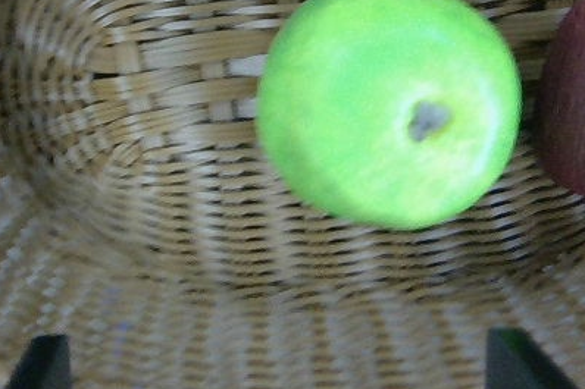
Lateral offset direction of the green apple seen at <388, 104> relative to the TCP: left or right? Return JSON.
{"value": "right"}
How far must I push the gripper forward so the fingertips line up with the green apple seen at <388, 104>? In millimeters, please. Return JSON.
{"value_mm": 33}
